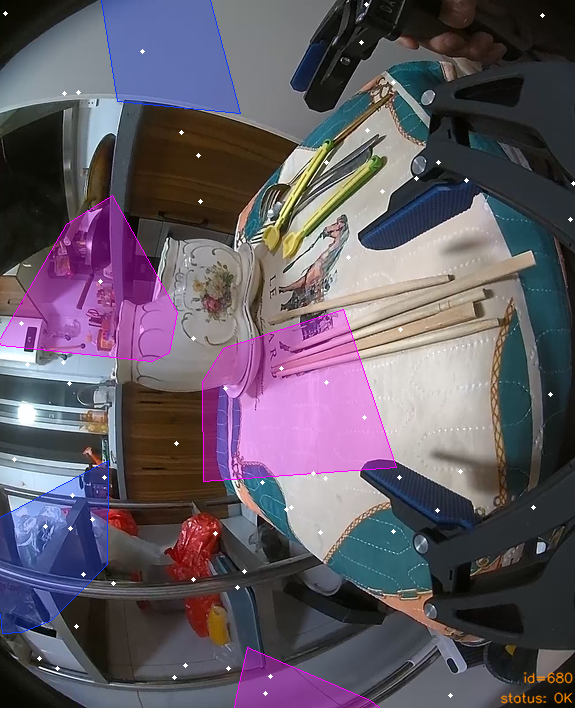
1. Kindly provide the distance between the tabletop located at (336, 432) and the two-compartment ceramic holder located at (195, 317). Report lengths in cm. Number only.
16.5
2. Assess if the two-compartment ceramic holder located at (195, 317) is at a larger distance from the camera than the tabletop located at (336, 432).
yes
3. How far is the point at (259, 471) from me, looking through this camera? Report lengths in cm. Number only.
27.9
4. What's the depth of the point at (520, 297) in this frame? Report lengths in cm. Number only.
8.5
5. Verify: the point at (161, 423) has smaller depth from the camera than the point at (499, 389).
no
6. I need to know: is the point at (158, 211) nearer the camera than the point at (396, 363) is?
no
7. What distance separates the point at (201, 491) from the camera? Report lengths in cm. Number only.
151.6
